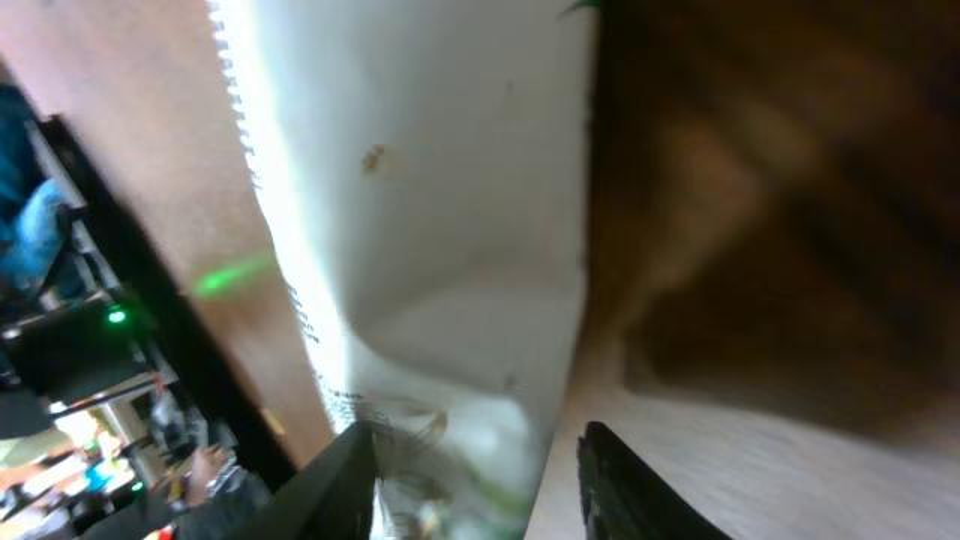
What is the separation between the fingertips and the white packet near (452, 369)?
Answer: 1.9 cm
